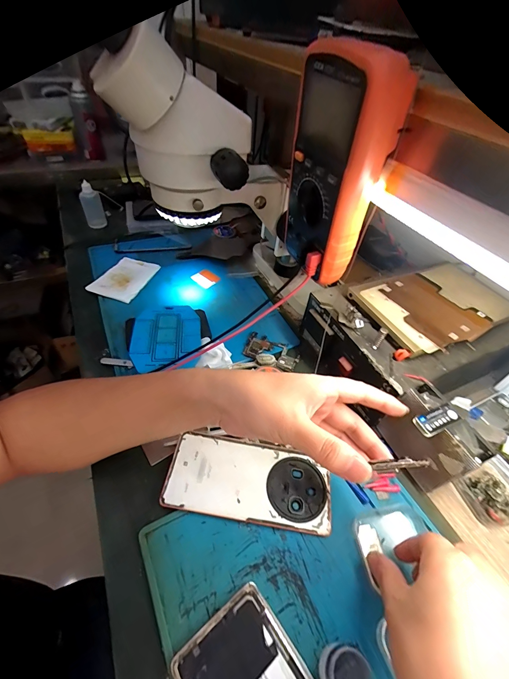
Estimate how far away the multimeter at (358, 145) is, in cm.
26.6
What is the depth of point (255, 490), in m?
0.298
